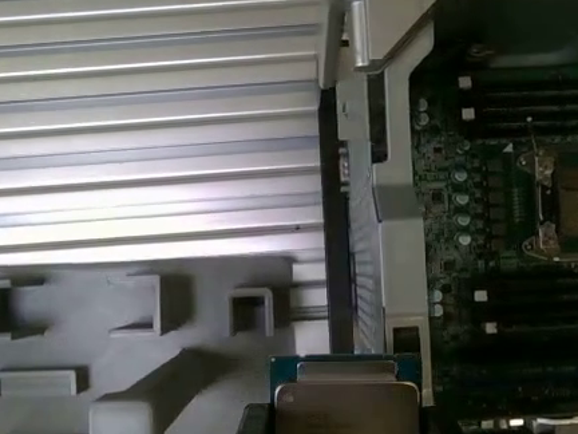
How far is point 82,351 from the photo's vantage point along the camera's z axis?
353mm

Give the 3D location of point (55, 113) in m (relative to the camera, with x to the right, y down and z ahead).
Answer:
(-0.162, -0.072, 0.377)

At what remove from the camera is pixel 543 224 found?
341mm

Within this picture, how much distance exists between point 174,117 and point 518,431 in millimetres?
292

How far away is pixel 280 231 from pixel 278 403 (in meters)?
0.23

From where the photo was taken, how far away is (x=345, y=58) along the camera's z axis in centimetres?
25.2

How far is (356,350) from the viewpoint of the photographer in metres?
0.33

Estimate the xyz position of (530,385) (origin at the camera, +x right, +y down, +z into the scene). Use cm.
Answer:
(15.5, 10.7, 32.3)

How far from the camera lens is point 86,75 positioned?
14.90 inches

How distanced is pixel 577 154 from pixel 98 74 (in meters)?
0.33

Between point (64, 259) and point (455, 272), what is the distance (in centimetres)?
26.6

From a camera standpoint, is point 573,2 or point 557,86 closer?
point 573,2

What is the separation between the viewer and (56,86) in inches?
14.91

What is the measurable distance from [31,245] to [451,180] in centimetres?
29.0

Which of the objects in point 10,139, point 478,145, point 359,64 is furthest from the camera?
point 10,139

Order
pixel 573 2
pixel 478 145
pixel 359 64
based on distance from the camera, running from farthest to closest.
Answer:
pixel 478 145, pixel 573 2, pixel 359 64

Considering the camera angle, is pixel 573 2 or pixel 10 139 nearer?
pixel 573 2

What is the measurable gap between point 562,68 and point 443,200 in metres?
0.12

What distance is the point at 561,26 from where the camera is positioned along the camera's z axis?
0.30 m

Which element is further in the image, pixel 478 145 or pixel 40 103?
pixel 40 103

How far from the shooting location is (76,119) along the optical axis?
14.79 inches

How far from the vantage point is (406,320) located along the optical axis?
191 millimetres

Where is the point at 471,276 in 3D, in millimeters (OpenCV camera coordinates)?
(121, 39, 342)
